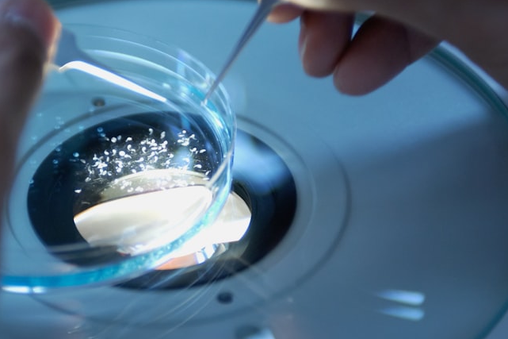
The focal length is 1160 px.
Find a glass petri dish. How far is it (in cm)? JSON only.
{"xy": [114, 163], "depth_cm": 31.8}
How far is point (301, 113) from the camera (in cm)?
32.5
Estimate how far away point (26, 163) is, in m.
0.322
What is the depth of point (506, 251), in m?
0.272
